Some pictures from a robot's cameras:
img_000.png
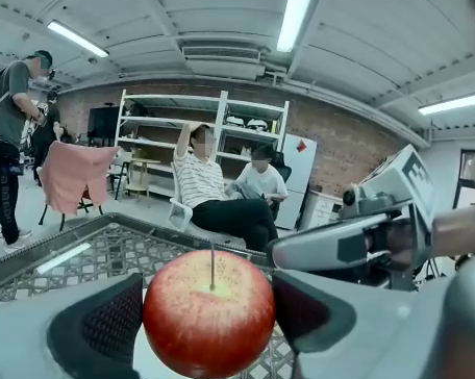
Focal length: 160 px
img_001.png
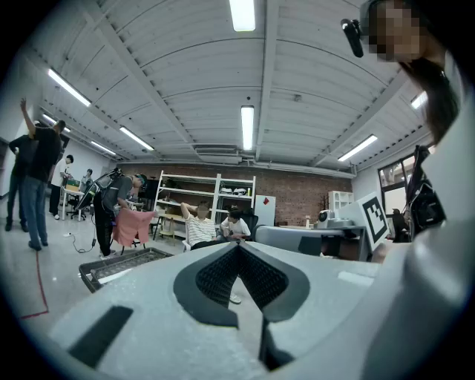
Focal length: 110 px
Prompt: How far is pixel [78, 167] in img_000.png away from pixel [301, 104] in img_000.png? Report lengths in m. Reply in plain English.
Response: Pixel [78, 167] in img_000.png and pixel [301, 104] in img_000.png sit about 3.72 meters from each other.

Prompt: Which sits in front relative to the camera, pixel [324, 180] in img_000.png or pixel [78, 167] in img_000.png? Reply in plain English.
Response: The nearer to the camera, of pixel [324, 180] in img_000.png and pixel [78, 167] in img_000.png, is pixel [78, 167] in img_000.png.

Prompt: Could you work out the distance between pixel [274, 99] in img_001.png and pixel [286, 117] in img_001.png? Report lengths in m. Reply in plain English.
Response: Pixel [286, 117] in img_001.png lies at a distance from pixel [274, 99] in img_001.png of about 0.51 meters.

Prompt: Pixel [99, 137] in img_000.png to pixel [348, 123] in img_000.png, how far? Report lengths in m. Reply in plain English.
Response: Pixel [348, 123] in img_000.png lies at a distance from pixel [99, 137] in img_000.png of about 5.68 meters.

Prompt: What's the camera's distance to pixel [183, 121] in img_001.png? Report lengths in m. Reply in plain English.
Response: Seen from the camera, pixel [183, 121] in img_001.png lies at a depth of 2.32 meters.

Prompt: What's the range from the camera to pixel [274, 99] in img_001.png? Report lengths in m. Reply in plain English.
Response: Seen from the camera, pixel [274, 99] in img_001.png lies at a depth of 1.61 meters.

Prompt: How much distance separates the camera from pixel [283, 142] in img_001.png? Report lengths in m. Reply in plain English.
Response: The estimated depth of pixel [283, 142] in img_001.png from the camera is 2.87 meters.

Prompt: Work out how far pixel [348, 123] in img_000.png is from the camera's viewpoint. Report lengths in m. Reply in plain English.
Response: The distance from the camera to pixel [348, 123] in img_000.png is 3.06 meters.

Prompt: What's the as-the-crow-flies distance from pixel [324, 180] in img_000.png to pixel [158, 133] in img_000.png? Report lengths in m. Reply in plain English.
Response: The distance from pixel [324, 180] in img_000.png to pixel [158, 133] in img_000.png is 3.69 meters.

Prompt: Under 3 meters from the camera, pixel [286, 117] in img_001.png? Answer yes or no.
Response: yes

